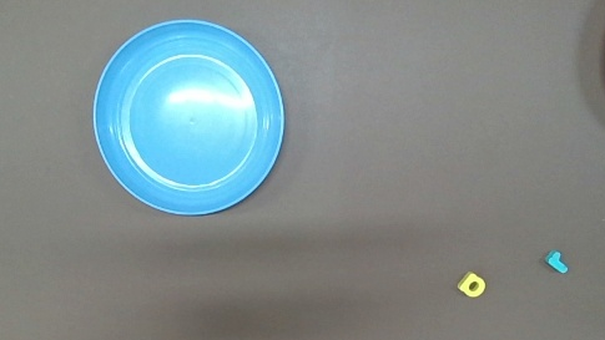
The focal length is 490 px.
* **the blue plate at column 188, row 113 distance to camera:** 51.7 cm
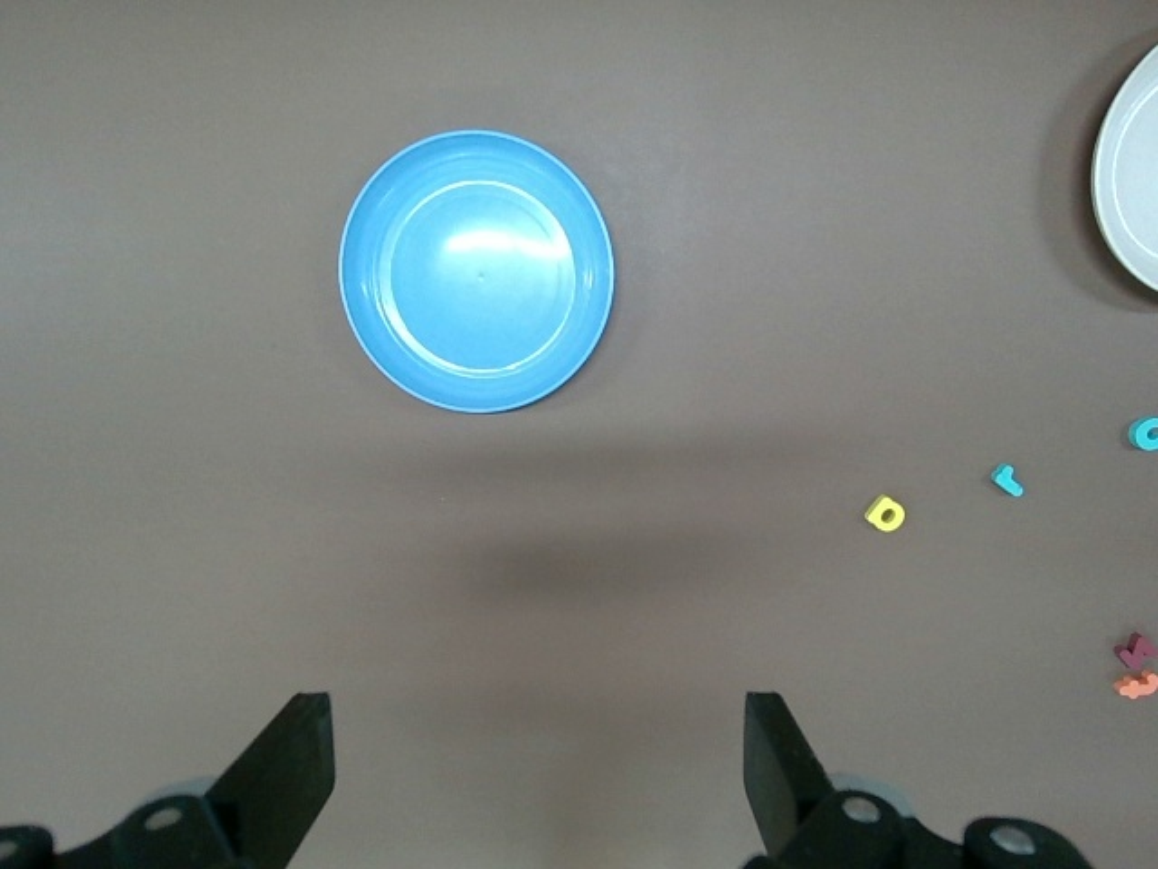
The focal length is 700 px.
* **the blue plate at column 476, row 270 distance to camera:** 52.0 cm
